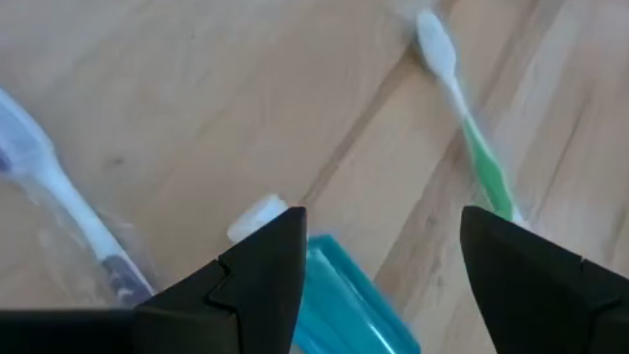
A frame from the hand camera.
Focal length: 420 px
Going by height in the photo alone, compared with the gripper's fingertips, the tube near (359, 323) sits lower.
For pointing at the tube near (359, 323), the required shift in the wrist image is down.
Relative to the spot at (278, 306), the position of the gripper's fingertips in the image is higher.
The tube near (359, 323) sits 6 in from the camera.
